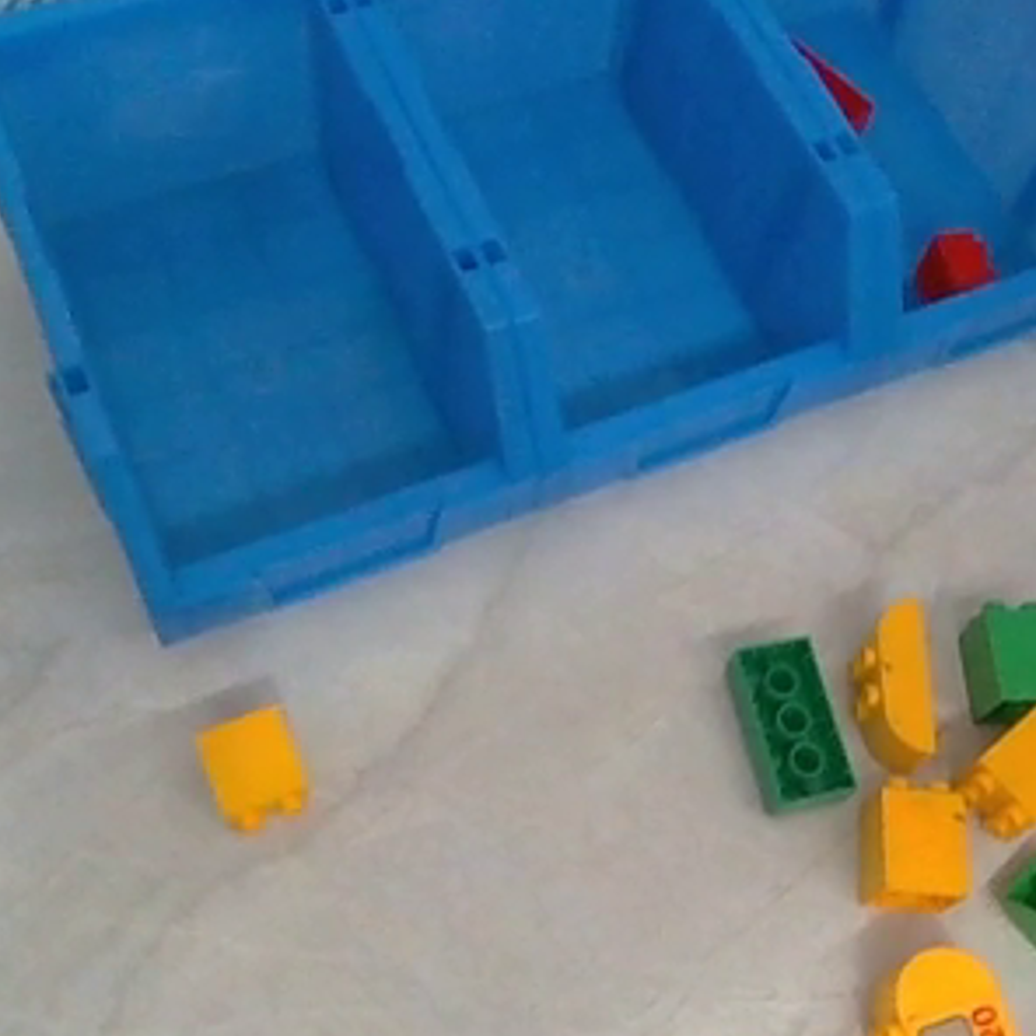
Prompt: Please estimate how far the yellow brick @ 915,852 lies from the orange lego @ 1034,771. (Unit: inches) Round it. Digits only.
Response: 2

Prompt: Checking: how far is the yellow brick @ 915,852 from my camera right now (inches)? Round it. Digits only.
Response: 20

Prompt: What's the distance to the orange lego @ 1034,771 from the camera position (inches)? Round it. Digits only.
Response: 20

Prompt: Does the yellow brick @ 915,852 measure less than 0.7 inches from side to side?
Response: Nope

